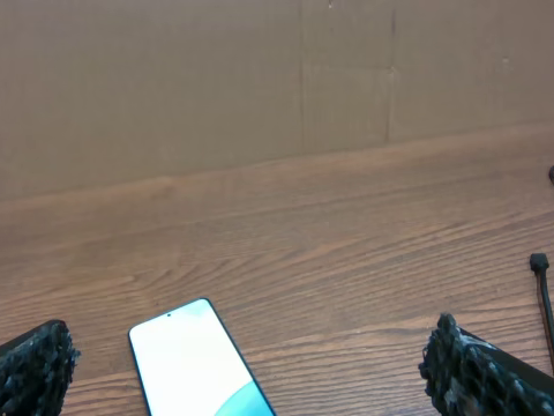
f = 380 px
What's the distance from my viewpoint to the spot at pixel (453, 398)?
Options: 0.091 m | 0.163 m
0.091 m
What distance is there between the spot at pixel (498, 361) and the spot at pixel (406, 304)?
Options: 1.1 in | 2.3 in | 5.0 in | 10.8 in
10.8 in
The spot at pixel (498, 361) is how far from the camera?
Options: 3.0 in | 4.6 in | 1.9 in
3.0 in
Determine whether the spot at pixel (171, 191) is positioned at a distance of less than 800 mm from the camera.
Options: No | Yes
Yes
